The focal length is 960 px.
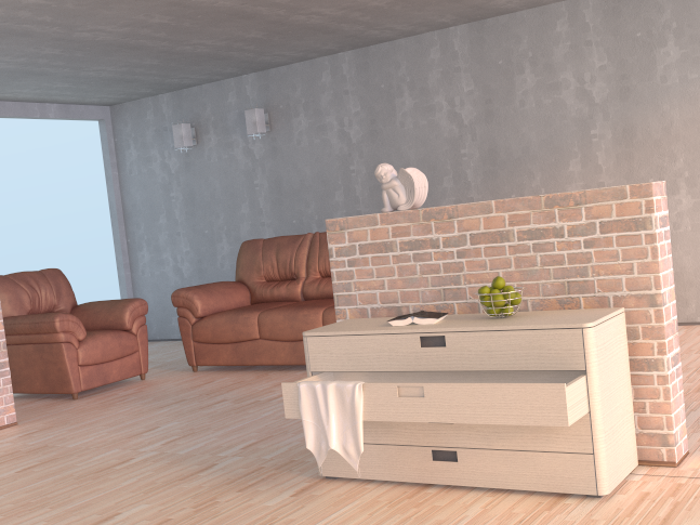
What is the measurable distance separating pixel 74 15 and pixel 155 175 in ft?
12.6

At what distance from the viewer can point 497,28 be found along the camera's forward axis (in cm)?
765

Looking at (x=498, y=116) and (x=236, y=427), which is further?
(x=498, y=116)

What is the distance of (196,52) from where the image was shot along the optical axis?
7.53m

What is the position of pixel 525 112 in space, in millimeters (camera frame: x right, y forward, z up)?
(1351, 7603, 1163)

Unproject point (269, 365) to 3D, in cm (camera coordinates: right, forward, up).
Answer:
(-58, 694, -75)

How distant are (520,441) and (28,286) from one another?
4.79 meters

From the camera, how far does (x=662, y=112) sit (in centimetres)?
709

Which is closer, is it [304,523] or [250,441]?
[304,523]

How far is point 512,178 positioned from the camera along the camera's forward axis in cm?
770

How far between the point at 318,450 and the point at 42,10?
11.2ft

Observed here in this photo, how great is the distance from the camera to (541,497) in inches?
134

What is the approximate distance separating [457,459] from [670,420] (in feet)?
2.61

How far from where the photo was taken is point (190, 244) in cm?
946

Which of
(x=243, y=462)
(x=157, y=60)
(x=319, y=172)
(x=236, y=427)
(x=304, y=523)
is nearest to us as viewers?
(x=304, y=523)

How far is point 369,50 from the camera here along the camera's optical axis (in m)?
8.24

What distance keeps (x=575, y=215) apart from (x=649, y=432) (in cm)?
86

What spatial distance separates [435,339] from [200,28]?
12.7 ft

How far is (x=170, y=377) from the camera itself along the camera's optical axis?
7.20m

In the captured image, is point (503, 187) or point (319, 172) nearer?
point (503, 187)

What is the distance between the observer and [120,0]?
18.4 feet

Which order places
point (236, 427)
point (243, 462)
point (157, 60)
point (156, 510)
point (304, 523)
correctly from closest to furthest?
point (304, 523)
point (156, 510)
point (243, 462)
point (236, 427)
point (157, 60)

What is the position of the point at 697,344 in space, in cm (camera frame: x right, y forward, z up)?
(220, 625, -53)
